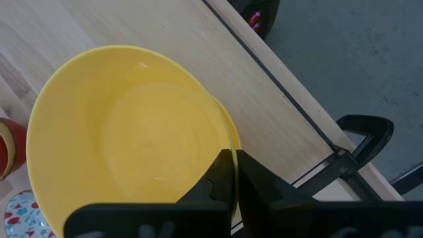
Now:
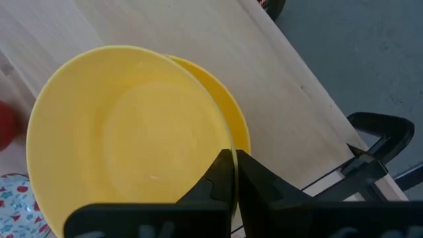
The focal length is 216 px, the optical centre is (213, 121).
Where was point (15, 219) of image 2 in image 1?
[30, 235]
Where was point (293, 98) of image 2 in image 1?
[277, 106]
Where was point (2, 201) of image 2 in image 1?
[17, 218]
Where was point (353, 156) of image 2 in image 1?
[332, 152]
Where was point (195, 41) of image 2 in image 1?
[192, 63]
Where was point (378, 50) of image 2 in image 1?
[368, 55]
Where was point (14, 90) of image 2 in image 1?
[28, 113]
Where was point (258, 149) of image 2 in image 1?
[251, 151]
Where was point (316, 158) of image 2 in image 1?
[302, 156]
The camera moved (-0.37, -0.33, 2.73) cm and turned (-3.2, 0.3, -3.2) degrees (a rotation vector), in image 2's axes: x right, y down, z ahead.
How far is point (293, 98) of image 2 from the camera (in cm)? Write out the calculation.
Same point in image 1: (277, 106)
Lens distortion: small
Without the rotation = (277, 106) rotated by (3.2, -0.3, 3.2) degrees = (277, 97)
Parallax in x = 277 - 293 = -16 px
Pixels from centre = 277 - 213 = 64 px
Depth = (focal length * move right - pixels from centre * move ahead) / parallax = (216 * (-0.37) - 64 * 2.73) / (-16) = (-79.92 - 174.72) / (-16) = -254.64 / (-16) = 15.9 cm
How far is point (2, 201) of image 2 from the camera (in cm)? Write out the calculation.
Same point in image 1: (17, 218)
Lens distortion: small
Without the rotation = (17, 218) rotated by (3.2, -0.3, 3.2) degrees = (15, 193)
Parallax in x = 15 - 2 = 13 px
Pixels from centre = 15 - 213 = -198 px
Depth = (focal length * move right - pixels from centre * move ahead) / parallax = (216 * (-0.37) - (-198) * 2.73) / 13 = (-79.92 - (-540.54)) / 13 = 460.62 / 13 = 35.4 cm
